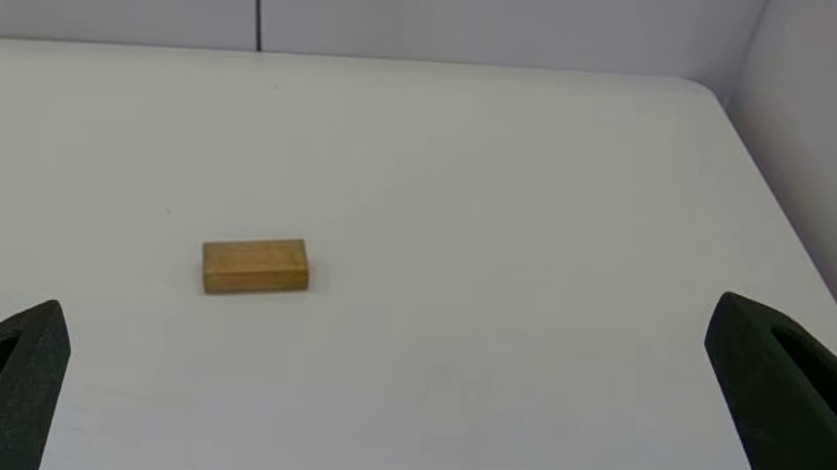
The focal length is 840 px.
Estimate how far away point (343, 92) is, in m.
0.621
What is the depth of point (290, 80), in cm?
63.4
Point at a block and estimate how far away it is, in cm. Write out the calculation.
Location: (246, 265)
Endpoints: (204, 268), (307, 264)
Size in the image = sqrt((307 - 204)^2 + (268 - 264)^2) = 103 px
True size ≈ 5.6 cm
Distance = focal length * true size / size in the image = 840 * 5.6 / 103 = 45.7 cm
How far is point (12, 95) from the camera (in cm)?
61.3
